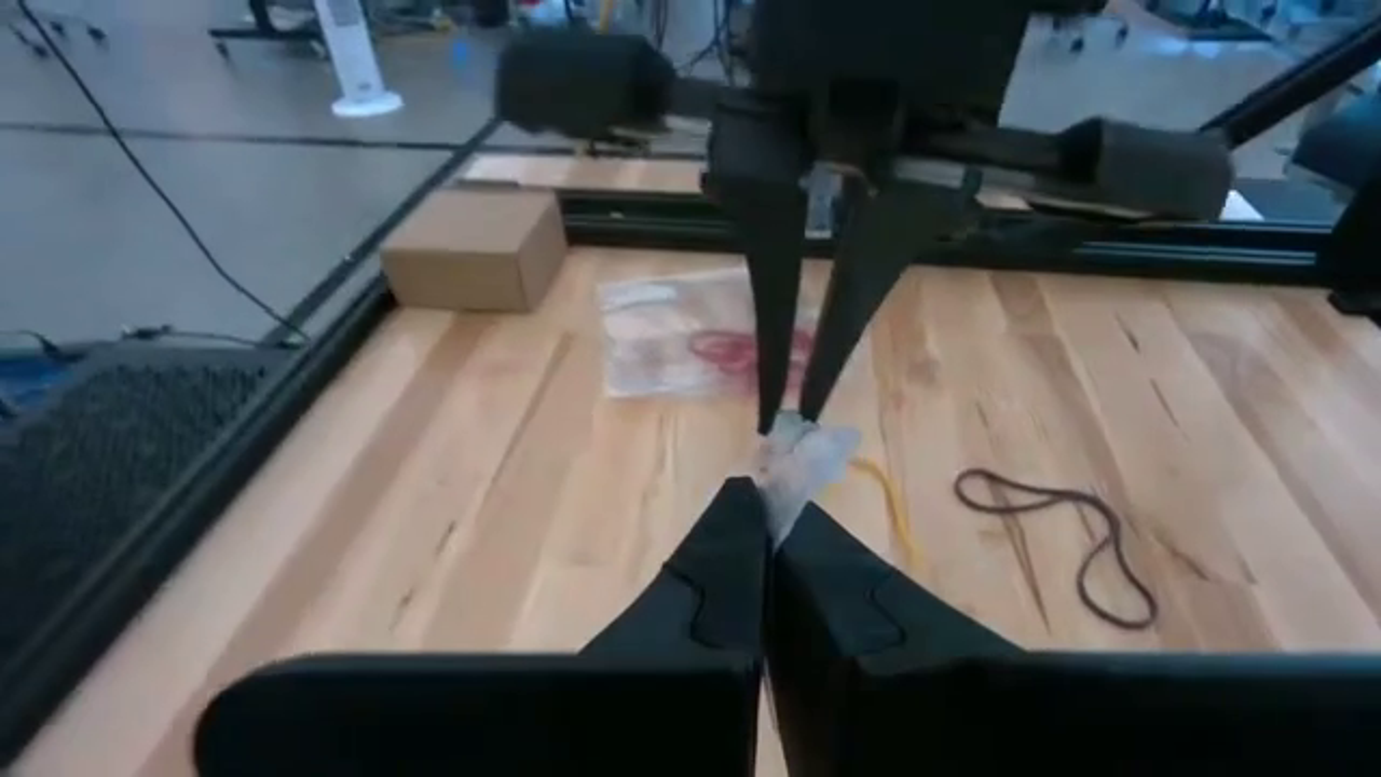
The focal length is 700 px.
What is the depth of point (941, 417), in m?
0.434
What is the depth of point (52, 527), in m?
0.568
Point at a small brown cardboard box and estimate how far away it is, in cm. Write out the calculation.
Location: (471, 255)
Edge pixels: (385, 245), (564, 252)
Size in pixels = sqrt((564 - 385)^2 + (252 - 245)^2) = 179 px
True size: about 13.5 cm
Depth = focal length * true size / size in pixels = 700 * 13.5 / 179 = 52.8 cm
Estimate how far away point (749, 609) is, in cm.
6.6
